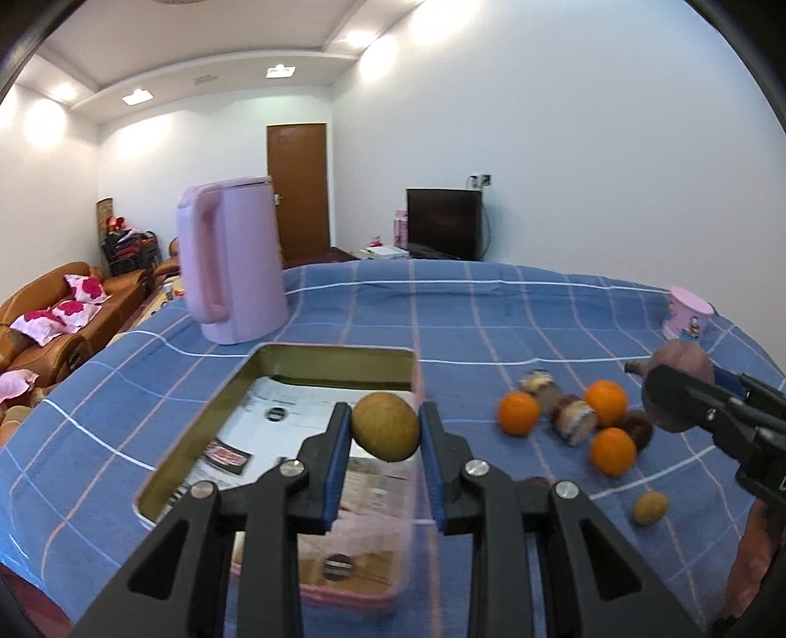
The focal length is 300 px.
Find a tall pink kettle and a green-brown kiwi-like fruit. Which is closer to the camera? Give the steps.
Tall pink kettle: pixel (227, 231), depth: about 30.7 cm
Green-brown kiwi-like fruit: pixel (386, 428), depth: about 10.2 cm
Compare the depths: 10.2 < 30.7
Closer: green-brown kiwi-like fruit
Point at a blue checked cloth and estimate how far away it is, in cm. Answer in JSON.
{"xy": [479, 326], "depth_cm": 39.8}
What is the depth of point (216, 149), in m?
3.010
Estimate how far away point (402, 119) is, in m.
2.110
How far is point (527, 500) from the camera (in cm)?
6.7
